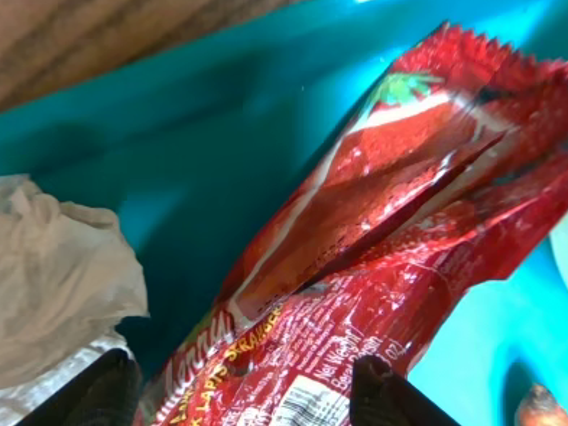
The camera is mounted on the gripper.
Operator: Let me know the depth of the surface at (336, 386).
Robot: 12.1 cm.
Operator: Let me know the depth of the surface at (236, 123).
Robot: 10.4 cm.
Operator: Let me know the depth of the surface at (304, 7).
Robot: 8.4 cm.
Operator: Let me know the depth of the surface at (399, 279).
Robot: 10.1 cm.
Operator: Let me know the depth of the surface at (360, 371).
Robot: 9.2 cm.
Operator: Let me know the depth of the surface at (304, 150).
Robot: 10.7 cm.
